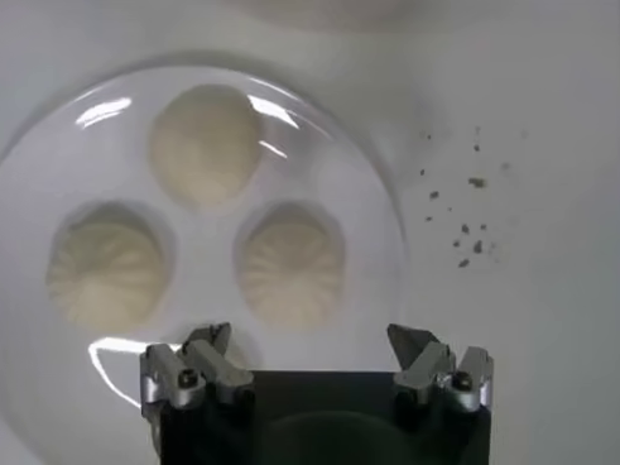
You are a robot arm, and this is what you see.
Q: Compare the depth of the surface at 320,268 and the surface at 87,279. Which is farther? Tell me briefly.
A: the surface at 320,268
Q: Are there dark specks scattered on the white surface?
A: Yes, there are small dark specks on the right side of the surface.
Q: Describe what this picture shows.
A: A gripper is held over a shiny white plate of pale, round, dough-like pieces, with some dark crumbs scattered on the white surface to the right.
Q: Checking: how far is the surface at 582,167 from my camera right now? Answer in a sentence.
A: That's 0.382 m.
Q: how far away is the plate near 9,190 from the camera in this shot
Answer in a sentence.
A: The depth is 0.274 m.
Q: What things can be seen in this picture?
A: Plate, pale round buns or dumplings, dark crumbs, gripper, white surface
